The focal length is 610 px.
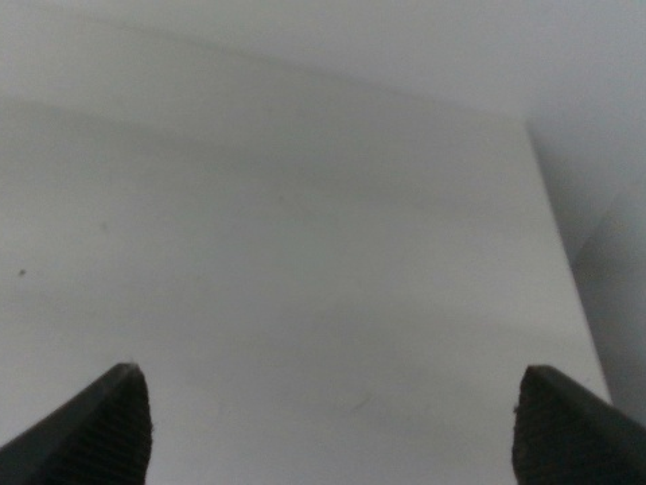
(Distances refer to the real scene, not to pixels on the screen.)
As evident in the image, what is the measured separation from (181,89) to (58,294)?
0.27 meters

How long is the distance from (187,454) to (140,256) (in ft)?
0.46

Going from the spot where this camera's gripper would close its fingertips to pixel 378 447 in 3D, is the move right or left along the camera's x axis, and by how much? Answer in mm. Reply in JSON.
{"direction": "right", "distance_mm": 27}

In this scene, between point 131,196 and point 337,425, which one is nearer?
point 337,425

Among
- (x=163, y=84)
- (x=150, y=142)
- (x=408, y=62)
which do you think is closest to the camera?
(x=150, y=142)

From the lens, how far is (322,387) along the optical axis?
0.34 meters

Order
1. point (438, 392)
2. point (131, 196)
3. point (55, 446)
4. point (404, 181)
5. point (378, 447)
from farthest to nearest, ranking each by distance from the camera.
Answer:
point (404, 181) → point (131, 196) → point (438, 392) → point (378, 447) → point (55, 446)

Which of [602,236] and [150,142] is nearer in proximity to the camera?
[150,142]

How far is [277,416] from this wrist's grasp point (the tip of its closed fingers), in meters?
0.20

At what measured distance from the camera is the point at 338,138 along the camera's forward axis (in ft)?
1.79

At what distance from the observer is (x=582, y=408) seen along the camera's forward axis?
0.322 feet

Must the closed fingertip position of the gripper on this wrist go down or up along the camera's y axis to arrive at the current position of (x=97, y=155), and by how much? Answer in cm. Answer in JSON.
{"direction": "up", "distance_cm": 9.8}

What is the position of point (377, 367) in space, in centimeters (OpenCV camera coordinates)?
(3.2, 7.2, 35.5)

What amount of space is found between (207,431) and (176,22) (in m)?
0.45

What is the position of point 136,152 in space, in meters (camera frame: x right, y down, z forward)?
(-0.144, -0.069, 0.464)

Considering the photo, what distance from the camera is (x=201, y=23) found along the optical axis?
0.60m

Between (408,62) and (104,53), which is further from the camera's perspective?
(408,62)

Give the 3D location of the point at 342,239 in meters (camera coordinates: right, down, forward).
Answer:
(0.014, -0.002, 0.440)

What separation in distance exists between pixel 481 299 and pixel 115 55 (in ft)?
1.32

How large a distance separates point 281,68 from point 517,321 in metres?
0.36

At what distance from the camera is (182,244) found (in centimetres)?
39.8

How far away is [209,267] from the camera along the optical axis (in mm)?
388

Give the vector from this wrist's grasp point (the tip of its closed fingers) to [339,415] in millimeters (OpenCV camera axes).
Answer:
(7, 59, 204)

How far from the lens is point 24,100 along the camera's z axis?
484mm

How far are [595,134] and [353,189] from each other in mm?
307

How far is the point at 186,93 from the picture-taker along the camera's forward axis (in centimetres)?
54.6

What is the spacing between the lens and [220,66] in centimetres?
59.8
